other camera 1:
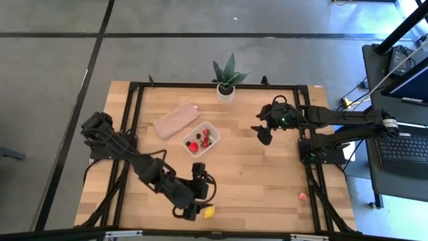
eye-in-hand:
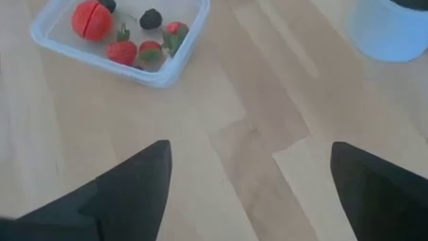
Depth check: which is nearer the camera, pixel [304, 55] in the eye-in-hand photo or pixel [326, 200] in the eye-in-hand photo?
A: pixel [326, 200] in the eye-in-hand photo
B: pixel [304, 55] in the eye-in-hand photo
A
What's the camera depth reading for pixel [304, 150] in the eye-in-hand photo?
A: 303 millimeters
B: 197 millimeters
A
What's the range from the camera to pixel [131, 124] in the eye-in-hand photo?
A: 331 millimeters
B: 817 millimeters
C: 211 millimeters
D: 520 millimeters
A
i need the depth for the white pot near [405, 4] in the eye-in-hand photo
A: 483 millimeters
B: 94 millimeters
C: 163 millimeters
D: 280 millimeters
D
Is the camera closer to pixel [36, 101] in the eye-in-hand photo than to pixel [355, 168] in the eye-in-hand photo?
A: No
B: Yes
A
